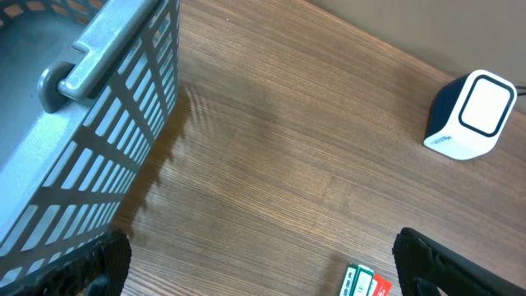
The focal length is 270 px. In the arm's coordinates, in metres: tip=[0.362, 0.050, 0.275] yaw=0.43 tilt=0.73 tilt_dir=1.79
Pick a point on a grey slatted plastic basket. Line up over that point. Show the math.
Grey slatted plastic basket: pixel (95, 68)
Going straight down, the gripper lands at: (223, 223)
Error right in the picture ≈ -0.072 m
Error up in the picture ≈ 0.073 m
Picture right, in the arm's axes = (cos(yaw), sin(yaw)) = (cos(0.43), sin(0.43)) = (0.909, 0.417)
Picture up, in the arm's axes = (-sin(yaw), cos(yaw)) = (-0.417, 0.909)
Move = error right · picture right + error up · picture up = -0.072 · (0.909, 0.417) + 0.073 · (-0.417, 0.909) = (-0.096, 0.036) m
Goal = tip + move = (0.362, 0.050) + (-0.096, 0.036) = (0.266, 0.086) m
Distance to move = √((-0.096)² + 0.036²) = 0.103 m
Already lined up (within 0.02 m)? 0.103 ≥ 0.02, so no
